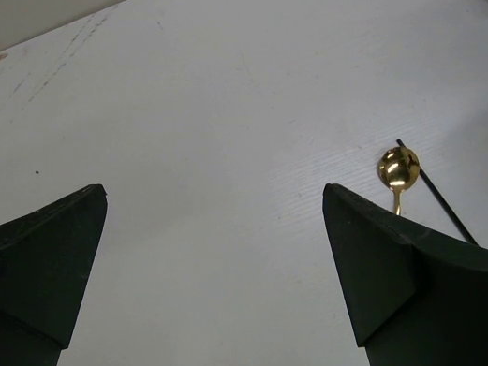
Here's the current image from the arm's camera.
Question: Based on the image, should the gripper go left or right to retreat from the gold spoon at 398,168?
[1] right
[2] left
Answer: [2]

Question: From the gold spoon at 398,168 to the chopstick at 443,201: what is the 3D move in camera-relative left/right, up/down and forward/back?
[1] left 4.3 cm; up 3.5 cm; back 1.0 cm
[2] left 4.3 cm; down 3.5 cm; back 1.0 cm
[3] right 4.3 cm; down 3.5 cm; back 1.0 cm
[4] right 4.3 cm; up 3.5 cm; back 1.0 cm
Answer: [3]

